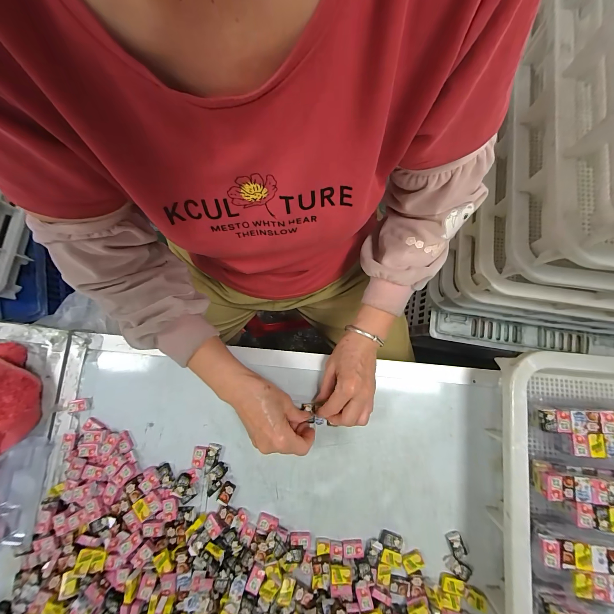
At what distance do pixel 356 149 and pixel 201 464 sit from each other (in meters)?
0.42

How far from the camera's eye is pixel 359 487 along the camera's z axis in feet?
1.20

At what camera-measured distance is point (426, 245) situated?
316mm

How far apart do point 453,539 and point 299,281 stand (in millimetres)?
408

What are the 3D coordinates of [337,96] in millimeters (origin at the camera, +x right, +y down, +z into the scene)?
(19, -132, 166)

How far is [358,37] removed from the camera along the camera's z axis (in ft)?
0.47

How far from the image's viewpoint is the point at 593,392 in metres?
0.34

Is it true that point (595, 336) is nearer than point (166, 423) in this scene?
No

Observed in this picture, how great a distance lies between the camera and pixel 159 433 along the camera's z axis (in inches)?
15.14

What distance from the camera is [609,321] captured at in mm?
460

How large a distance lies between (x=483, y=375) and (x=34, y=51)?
0.52 m

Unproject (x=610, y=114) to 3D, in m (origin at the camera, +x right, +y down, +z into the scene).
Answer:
(0.263, -0.167, 0.229)

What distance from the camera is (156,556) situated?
340 mm

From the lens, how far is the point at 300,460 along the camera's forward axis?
0.38 metres

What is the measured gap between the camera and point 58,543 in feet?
1.13

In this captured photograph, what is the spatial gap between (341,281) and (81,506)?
490 mm

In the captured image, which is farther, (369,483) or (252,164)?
(369,483)

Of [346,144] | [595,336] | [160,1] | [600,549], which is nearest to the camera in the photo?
[160,1]

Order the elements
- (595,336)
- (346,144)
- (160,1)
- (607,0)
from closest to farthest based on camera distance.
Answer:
(160,1), (346,144), (607,0), (595,336)

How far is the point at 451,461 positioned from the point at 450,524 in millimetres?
80

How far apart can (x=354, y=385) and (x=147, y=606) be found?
0.38m

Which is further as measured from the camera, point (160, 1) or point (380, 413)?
point (380, 413)

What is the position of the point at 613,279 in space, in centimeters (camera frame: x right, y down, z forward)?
(36.7, -3.3, 31.6)
